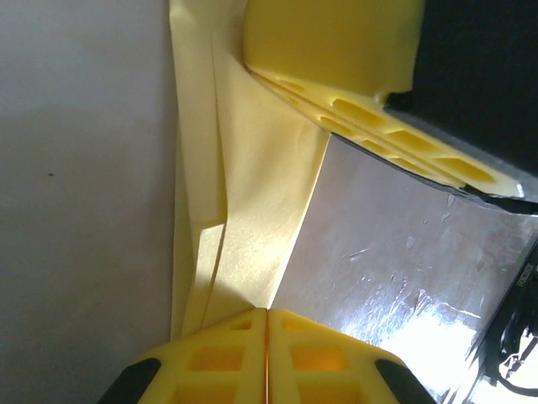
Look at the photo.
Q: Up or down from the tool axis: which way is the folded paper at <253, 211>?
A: up
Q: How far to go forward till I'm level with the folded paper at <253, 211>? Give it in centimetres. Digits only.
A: 0.8
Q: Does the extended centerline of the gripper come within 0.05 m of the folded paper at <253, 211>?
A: yes
